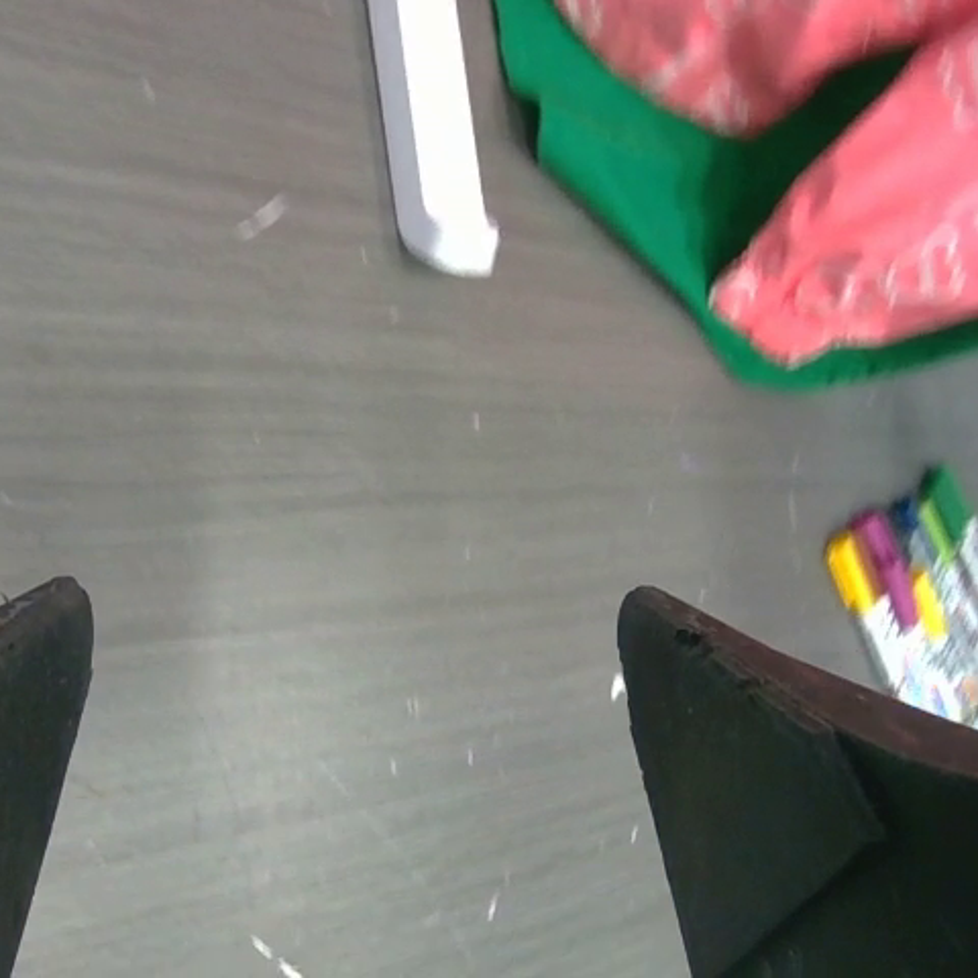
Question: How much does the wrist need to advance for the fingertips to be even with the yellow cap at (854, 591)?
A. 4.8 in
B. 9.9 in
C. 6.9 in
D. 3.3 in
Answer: C

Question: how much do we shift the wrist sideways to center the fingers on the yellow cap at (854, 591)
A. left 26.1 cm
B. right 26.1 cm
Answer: B

